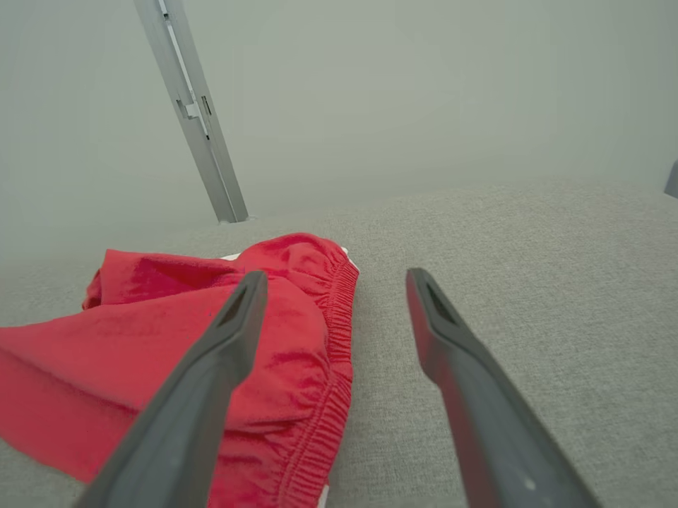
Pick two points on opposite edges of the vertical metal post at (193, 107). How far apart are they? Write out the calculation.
Actual size ≈ 7.6 cm
Edge pixels: (177, 114), (212, 101)
Size in the image = √((212 - 177)² + (114 - 101)²) = 37 px
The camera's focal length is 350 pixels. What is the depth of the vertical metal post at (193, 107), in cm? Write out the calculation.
Distance from the camera = focal length × actual size / size in the image = 350 × 7.6 / 37 = 71.9 cm
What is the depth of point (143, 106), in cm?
67.8
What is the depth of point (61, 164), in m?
0.74
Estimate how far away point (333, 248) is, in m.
0.27
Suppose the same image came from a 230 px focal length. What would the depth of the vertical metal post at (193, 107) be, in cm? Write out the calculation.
Distance from the camera = focal length × actual size / size in the image = 230 × 7.6 / 37 = 47.2 cm
